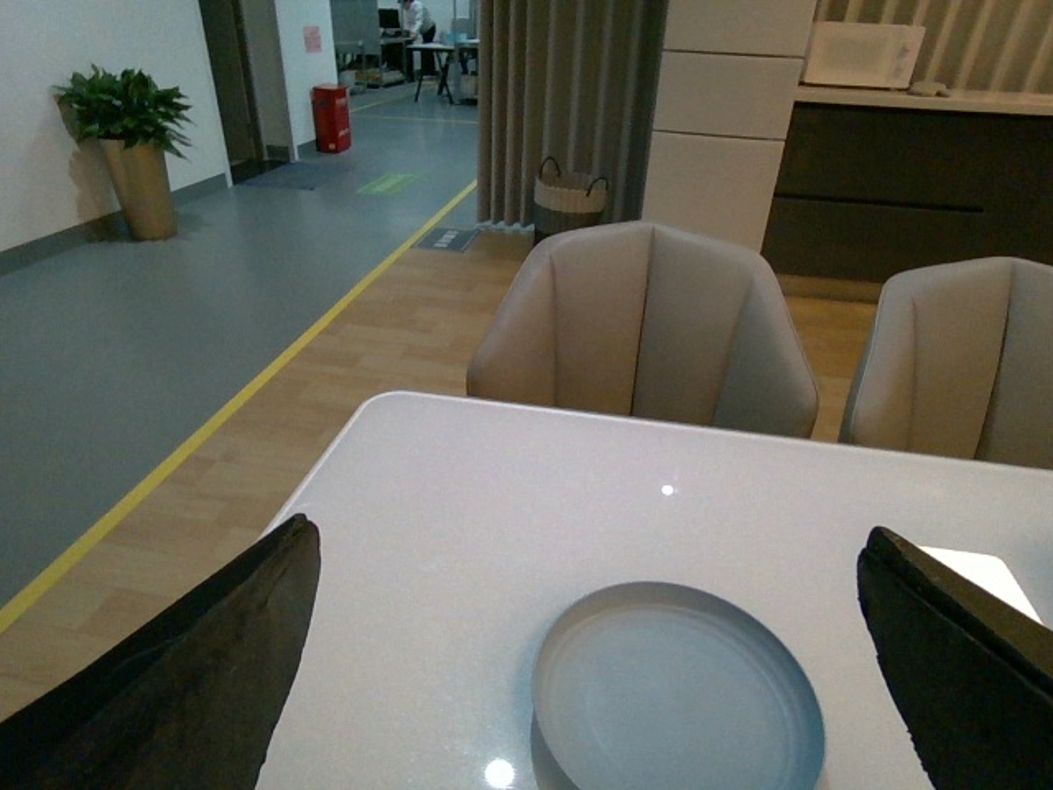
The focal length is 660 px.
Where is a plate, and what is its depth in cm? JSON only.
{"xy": [678, 693], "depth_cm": 47.7}
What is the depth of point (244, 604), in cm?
7.8
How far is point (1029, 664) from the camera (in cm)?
7.0
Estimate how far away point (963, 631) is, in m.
0.08
